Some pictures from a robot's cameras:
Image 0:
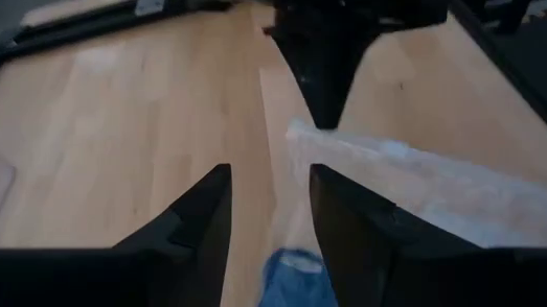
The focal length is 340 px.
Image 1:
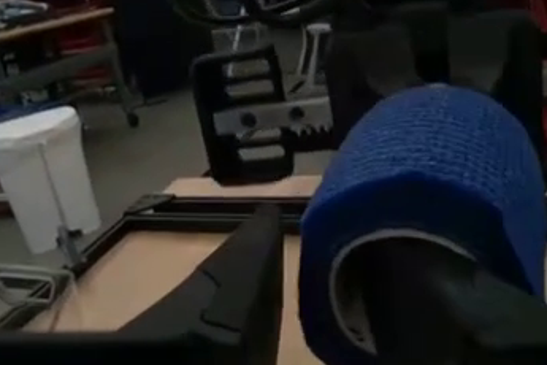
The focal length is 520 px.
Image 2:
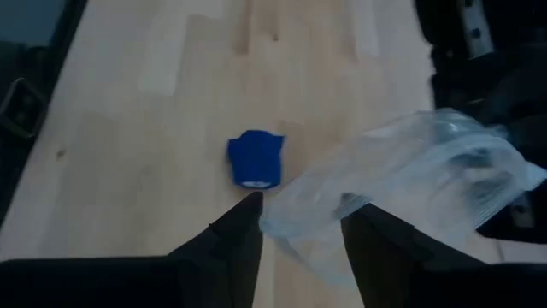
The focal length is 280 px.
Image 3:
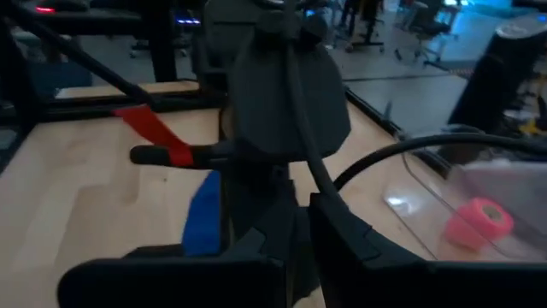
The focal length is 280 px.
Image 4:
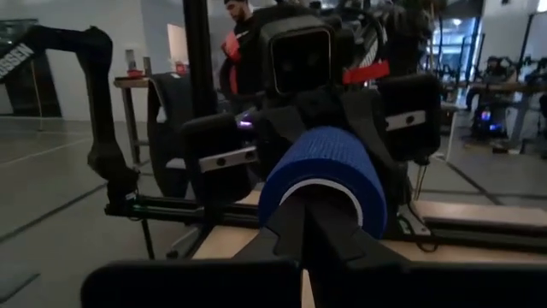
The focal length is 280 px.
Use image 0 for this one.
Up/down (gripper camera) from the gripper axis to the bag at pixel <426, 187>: down
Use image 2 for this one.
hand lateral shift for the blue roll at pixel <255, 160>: 3.3 cm left
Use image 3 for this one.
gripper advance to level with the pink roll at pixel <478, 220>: 20.3 cm
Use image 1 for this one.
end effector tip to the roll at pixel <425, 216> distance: 2.9 cm
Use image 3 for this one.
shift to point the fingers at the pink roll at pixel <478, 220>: 24.8 cm right, 14.4 cm down
